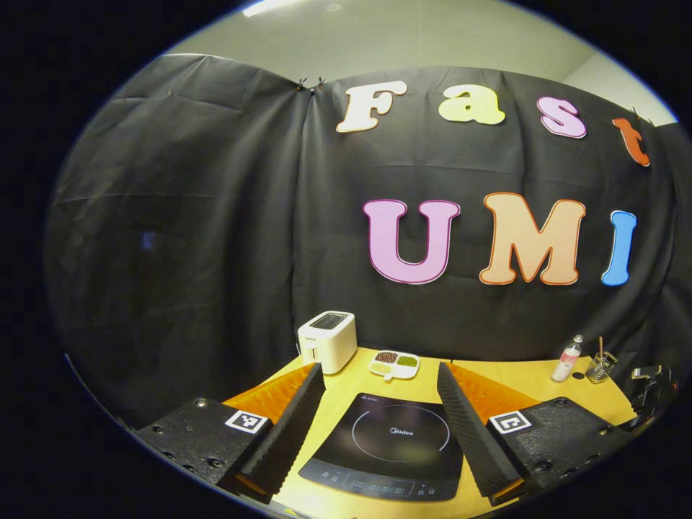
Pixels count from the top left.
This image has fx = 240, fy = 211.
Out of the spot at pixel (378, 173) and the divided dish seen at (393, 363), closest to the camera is the divided dish seen at (393, 363).
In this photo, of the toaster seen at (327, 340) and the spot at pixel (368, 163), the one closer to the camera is the toaster seen at (327, 340).
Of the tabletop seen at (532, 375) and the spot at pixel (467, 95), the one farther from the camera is the spot at pixel (467, 95).
